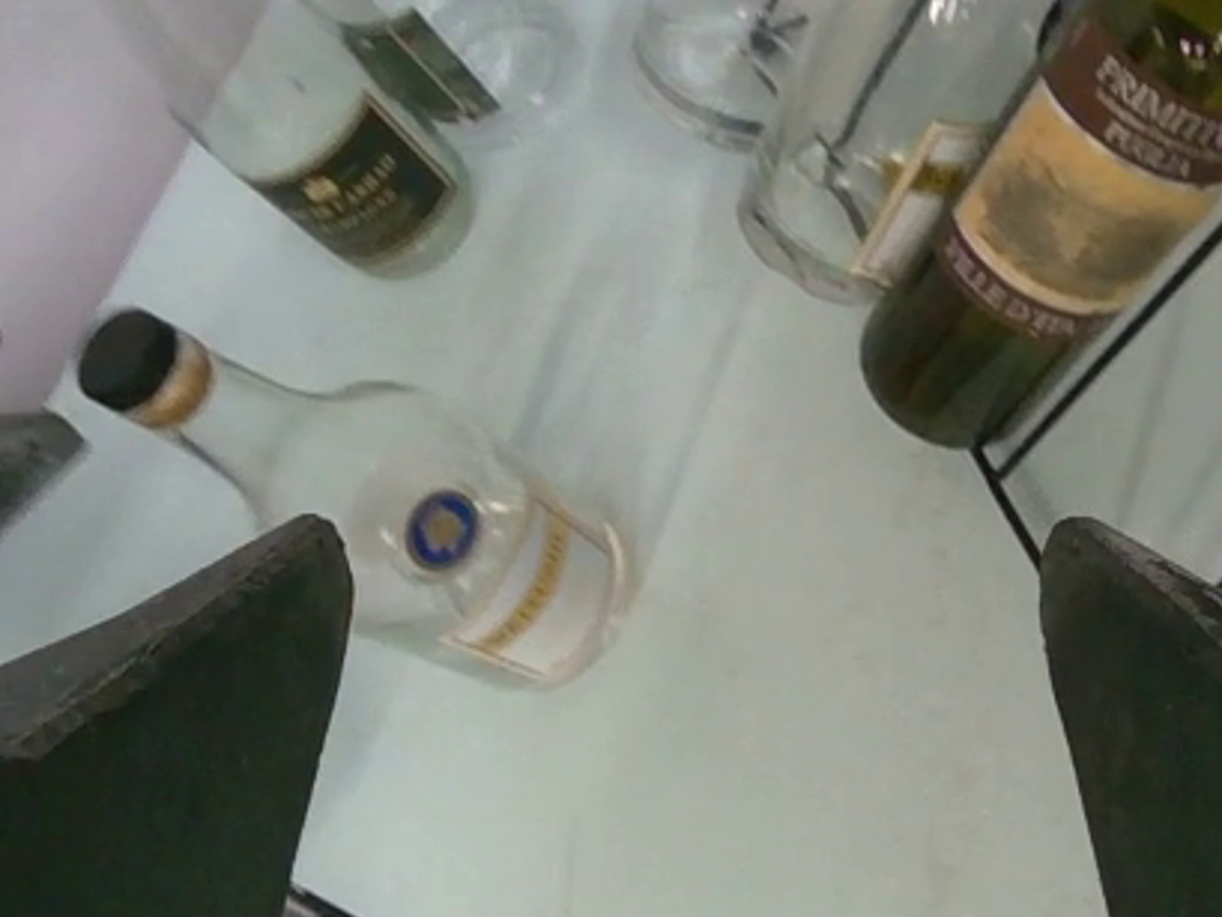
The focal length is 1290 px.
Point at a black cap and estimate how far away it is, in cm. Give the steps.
Location: (126, 362)
Opposite edges: (104, 405), (149, 314)
Span in the image = √((149 - 104)² + (405 - 314)²) = 102 px
Actual span ≈ 2.7 cm
Distance from the camera = focal length · actual span / span in the image = 1290 · 2.7 / 102 = 34.1 cm
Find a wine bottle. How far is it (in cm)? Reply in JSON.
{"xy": [1181, 67], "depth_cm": 36.2}
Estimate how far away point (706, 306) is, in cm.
59.1
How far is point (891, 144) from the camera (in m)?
0.472
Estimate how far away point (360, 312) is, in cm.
67.0
